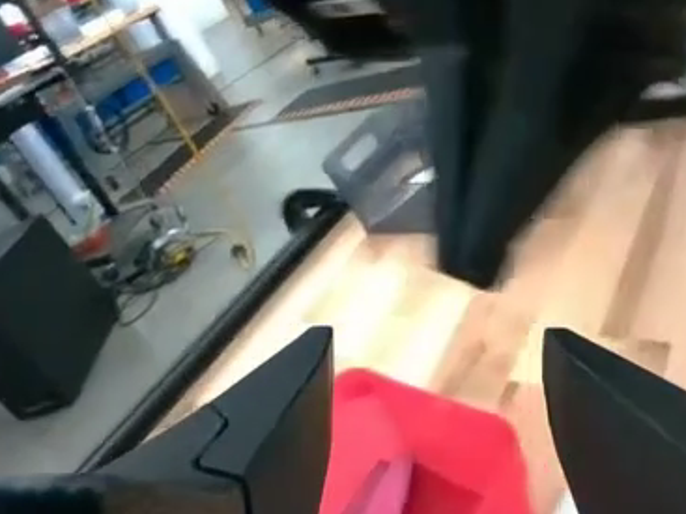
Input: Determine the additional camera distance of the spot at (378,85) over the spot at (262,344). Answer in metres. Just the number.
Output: 3.610
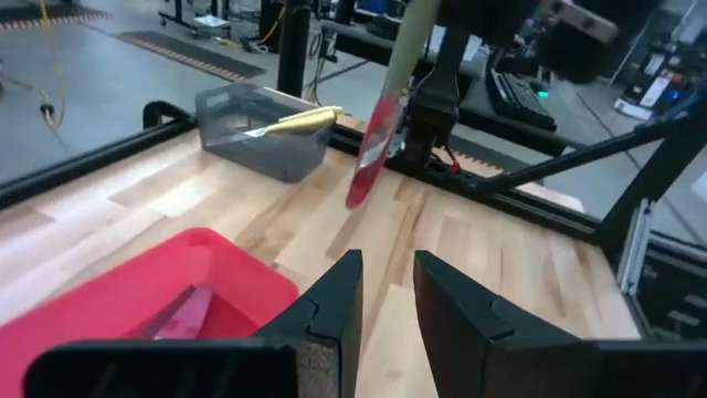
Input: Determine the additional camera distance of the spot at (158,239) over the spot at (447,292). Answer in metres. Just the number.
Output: 0.317
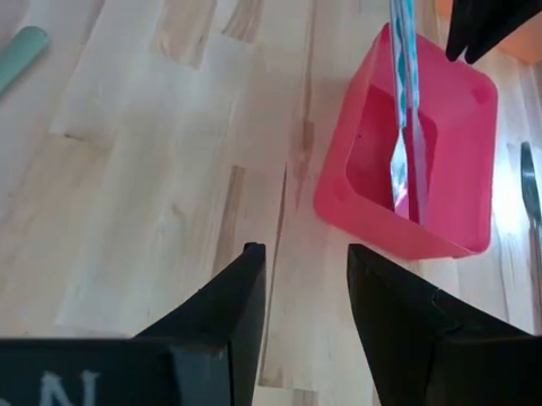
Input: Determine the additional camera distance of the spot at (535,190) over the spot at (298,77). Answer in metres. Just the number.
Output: 0.054
